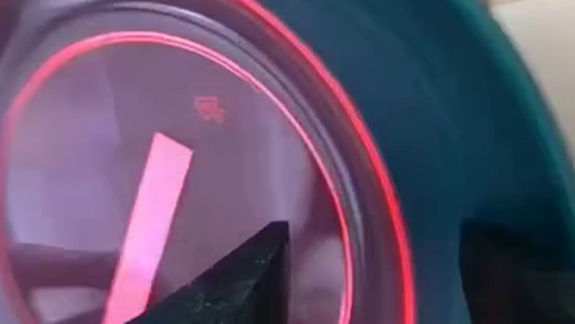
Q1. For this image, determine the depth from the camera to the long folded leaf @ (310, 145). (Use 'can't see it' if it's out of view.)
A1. can't see it

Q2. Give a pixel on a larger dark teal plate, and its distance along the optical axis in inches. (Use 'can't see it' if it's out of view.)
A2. (494, 117), 3.8 inches

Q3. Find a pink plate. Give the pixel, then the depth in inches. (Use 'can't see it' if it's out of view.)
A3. (136, 181), 5.6 inches

